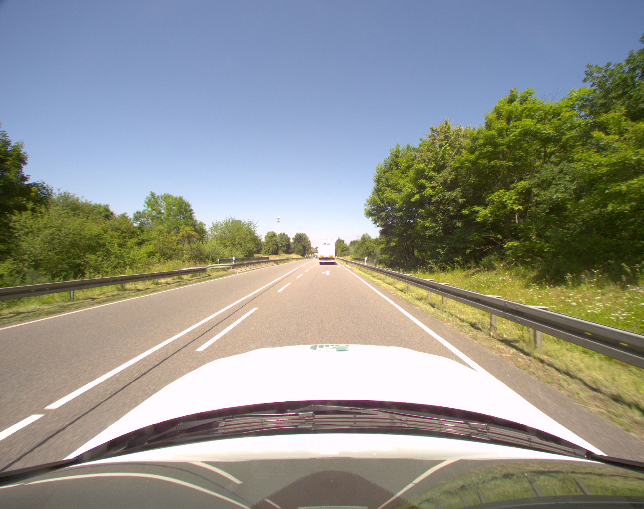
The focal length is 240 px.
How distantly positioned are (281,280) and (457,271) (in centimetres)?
1000

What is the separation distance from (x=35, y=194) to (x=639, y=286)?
27.7 meters

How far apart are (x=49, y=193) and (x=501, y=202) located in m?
27.3

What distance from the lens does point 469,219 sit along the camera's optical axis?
13509 mm

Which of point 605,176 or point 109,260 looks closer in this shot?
point 605,176

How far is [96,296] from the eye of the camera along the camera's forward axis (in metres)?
8.70

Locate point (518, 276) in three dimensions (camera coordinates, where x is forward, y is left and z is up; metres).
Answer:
(9.67, -7.71, -0.93)

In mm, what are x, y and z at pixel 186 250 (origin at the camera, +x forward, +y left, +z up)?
(21805, 12641, 240)

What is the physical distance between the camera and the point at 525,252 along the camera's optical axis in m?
11.2

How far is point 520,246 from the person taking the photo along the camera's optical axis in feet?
33.5

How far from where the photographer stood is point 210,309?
6.84 m

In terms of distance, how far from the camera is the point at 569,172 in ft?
23.2

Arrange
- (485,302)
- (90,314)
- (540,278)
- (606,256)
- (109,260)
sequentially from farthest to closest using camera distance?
(109,260)
(540,278)
(606,256)
(90,314)
(485,302)

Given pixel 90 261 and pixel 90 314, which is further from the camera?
pixel 90 261

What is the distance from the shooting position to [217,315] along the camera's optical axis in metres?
6.20

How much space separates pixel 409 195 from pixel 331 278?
300 inches

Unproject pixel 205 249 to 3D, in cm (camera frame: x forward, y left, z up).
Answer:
(2352, 1181, 34)

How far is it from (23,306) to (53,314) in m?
3.09

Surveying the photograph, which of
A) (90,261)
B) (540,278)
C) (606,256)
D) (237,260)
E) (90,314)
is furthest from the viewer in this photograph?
(237,260)

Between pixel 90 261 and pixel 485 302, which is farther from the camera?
pixel 90 261

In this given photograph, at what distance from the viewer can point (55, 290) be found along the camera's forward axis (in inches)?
272

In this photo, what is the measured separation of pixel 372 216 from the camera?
25139 millimetres

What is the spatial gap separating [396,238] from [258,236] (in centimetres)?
3209
